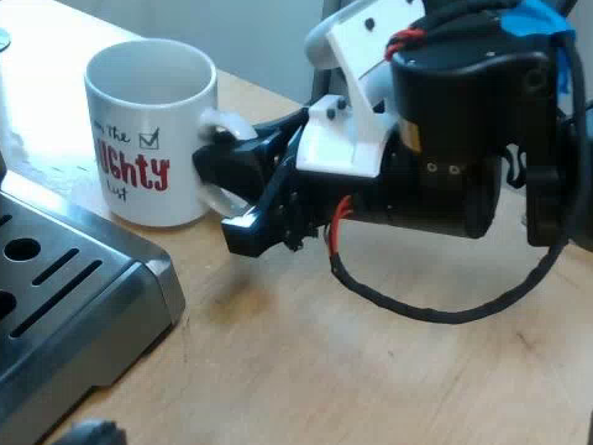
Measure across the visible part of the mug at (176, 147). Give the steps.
Real size ≈ 11.9 cm
Edge pixels: (159, 40), (188, 222)
Size in pixels = √((188 - 159)² + (222 - 40)²) = 184 px
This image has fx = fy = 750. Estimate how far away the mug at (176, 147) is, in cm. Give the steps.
Distance from the camera = focal length × real size / size in pixels = 750 × 11.9 / 184 = 48.5 cm
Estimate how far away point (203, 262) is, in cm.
50.6
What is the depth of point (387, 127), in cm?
37.6
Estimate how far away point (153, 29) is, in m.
1.46
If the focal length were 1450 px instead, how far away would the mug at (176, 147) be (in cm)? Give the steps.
Distance from the camera = focal length × real size / size in pixels = 1450 × 11.9 / 184 = 93.8 cm
